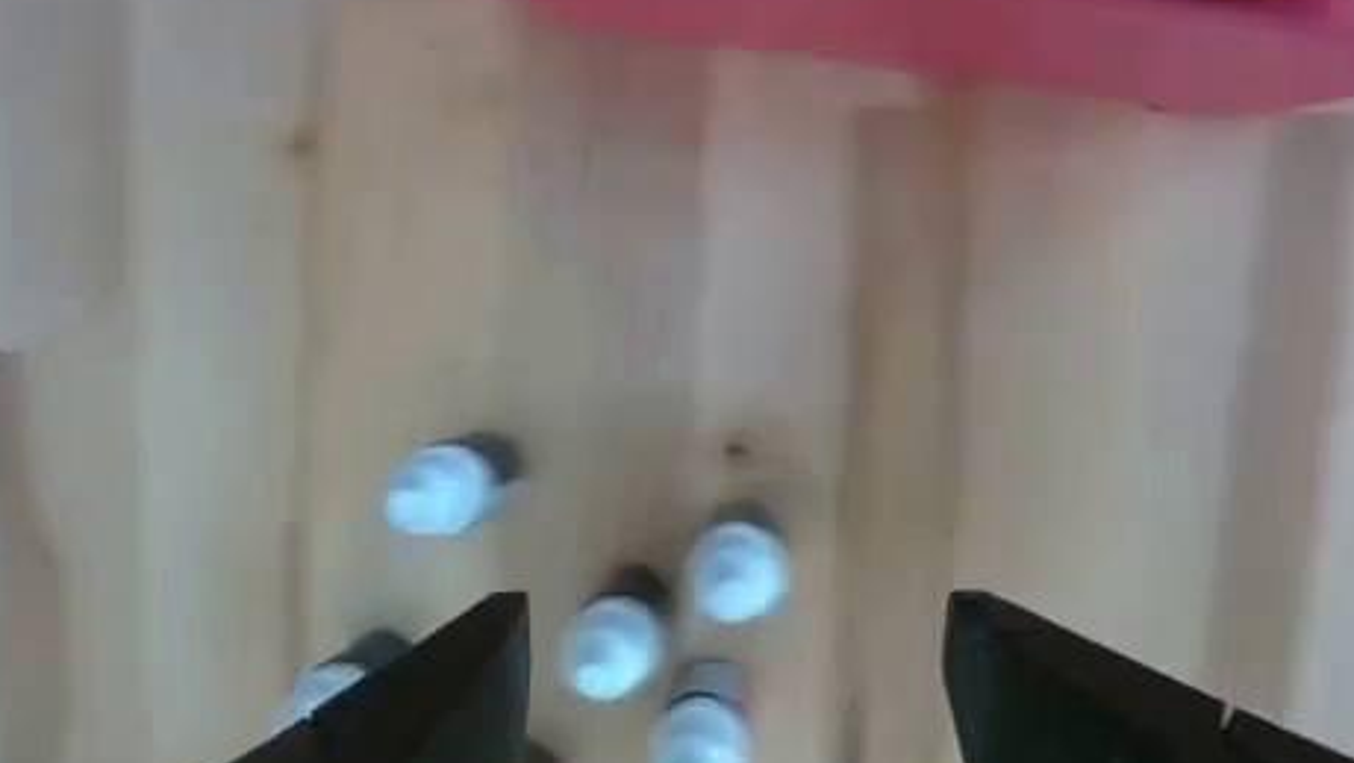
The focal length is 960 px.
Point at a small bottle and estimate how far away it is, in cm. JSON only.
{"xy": [702, 735], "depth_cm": 18.3}
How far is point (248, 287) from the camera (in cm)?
22.1
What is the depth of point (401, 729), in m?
0.072
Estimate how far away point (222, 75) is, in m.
0.216
